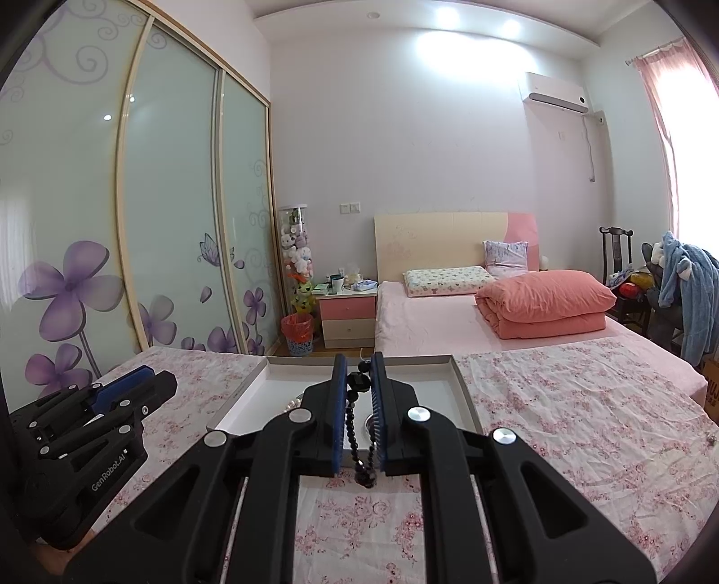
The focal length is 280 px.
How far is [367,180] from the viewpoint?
7.399ft

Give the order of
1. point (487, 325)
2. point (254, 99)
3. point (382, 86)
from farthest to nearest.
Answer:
point (382, 86), point (254, 99), point (487, 325)

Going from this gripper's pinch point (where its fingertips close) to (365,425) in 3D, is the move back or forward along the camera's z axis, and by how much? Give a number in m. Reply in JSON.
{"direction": "forward", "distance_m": 0.202}

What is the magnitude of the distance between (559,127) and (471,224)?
61.94 inches

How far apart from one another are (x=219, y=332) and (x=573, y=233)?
319.3 centimetres

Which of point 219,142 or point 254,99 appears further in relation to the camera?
point 254,99

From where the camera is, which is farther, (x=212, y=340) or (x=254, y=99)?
(x=254, y=99)

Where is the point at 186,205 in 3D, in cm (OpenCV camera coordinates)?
(-93.2, -46.5, 123.6)

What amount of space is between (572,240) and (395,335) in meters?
2.26

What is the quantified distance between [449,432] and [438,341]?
1.24 meters

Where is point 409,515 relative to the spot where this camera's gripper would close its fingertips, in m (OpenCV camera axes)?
(0.045, 0.172, 0.064)

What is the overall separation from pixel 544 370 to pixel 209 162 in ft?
6.11

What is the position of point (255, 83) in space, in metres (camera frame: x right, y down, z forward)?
(-0.902, -1.800, 1.767)

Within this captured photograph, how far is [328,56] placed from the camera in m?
1.96

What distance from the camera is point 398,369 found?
44.8 centimetres

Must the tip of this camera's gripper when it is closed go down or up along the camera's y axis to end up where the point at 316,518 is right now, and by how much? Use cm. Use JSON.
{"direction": "down", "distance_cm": 17.8}

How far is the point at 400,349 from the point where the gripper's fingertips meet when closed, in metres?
1.12

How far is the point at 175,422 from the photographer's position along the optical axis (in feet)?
1.06

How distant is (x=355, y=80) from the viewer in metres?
2.02

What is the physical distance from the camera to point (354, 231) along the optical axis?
236.8cm

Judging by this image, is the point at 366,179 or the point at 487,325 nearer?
the point at 487,325

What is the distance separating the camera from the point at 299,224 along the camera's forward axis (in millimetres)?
2194

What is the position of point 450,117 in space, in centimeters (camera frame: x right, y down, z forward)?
(81.7, -156.8, 203.6)

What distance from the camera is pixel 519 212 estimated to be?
2.17 metres

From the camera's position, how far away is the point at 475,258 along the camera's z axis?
7.309 feet

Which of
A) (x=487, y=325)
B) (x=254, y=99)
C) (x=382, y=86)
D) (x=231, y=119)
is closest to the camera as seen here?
(x=487, y=325)

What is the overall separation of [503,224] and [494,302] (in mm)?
1182
